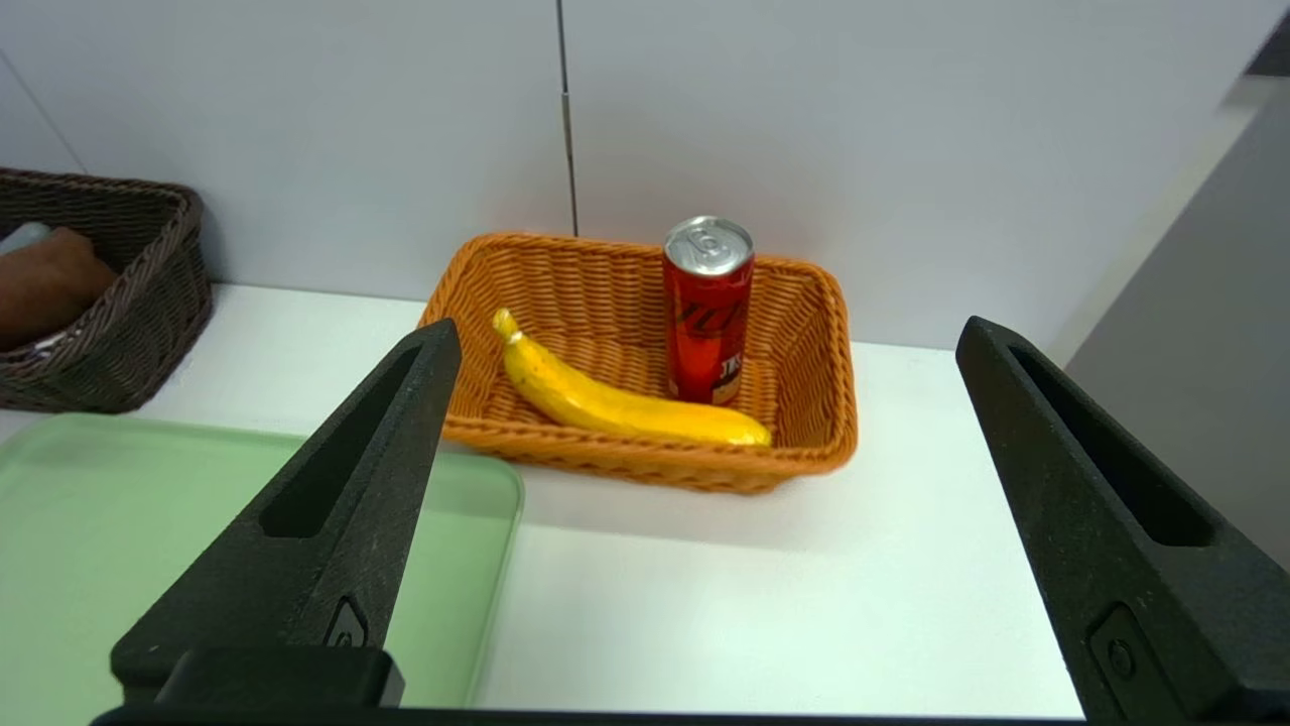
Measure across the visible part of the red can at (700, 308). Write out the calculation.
Actual span ≈ 5.2 cm
Opposite edges: (668, 305), (747, 314)
Apparent span = √((747 - 668)² + (314 - 305)²) = 80 px
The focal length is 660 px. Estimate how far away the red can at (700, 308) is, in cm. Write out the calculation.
Depth = focal length × actual span / apparent span = 660 × 5.2 / 80 = 42.9 cm
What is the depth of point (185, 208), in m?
0.51
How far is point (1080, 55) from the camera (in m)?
0.38
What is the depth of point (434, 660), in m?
0.38
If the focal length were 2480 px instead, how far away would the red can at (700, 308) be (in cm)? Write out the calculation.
Depth = focal length × actual span / apparent span = 2480 × 5.2 / 80 = 161.2 cm
